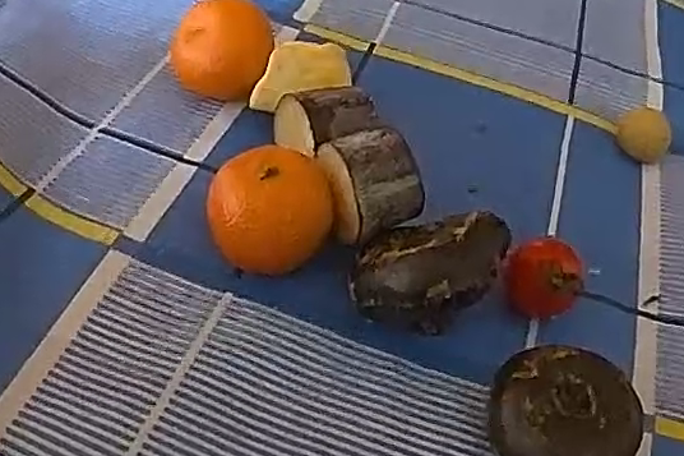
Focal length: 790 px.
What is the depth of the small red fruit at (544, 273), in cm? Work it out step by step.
Actual size ~ 2.6 cm
Edges: (544, 236), (544, 317)
Size in the image = 317 - 236 = 81 px
Distance = focal length * actual size / size in the image = 790 * 2.6 / 81 = 25.4 cm
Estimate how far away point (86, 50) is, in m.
0.322
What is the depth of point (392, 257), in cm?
22.1
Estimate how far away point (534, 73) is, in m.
0.358
